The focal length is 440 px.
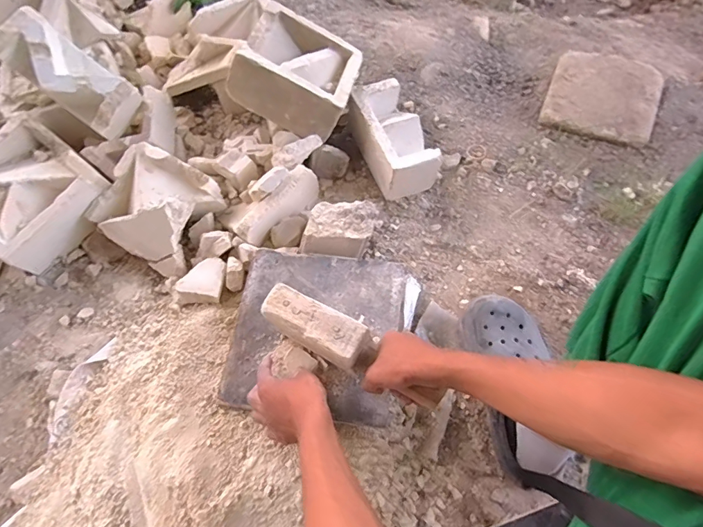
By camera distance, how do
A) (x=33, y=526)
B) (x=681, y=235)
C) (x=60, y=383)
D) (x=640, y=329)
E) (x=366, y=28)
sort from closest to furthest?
(x=681, y=235) < (x=640, y=329) < (x=33, y=526) < (x=60, y=383) < (x=366, y=28)

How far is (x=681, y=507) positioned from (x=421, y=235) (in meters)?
0.54

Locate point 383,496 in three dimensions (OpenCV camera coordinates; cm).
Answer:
(4.4, 31.6, 59.6)

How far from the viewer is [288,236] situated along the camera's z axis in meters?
0.75

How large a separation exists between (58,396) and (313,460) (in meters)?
0.47

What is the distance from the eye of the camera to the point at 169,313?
0.70 m

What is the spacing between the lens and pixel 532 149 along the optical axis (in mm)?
858

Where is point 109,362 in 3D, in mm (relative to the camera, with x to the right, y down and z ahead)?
(-370, 151, 670)

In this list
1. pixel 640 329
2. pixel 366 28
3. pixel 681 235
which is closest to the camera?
pixel 681 235

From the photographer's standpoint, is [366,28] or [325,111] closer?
[325,111]

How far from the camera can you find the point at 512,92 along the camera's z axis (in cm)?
93.4

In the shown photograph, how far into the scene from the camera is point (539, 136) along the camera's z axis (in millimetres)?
862

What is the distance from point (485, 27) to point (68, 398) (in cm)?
112.6

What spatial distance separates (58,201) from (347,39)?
26.67 inches

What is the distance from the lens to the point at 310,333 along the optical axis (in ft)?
1.77

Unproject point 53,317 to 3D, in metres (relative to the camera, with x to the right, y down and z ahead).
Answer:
(-0.497, 0.090, 0.730)

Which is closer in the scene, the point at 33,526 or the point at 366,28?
the point at 33,526

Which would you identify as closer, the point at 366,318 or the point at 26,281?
the point at 366,318

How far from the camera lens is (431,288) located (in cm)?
75.3

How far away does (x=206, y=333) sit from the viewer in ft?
2.21

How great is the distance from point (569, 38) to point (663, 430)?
0.98 m

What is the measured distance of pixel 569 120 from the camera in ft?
2.77

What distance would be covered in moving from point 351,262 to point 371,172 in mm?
242
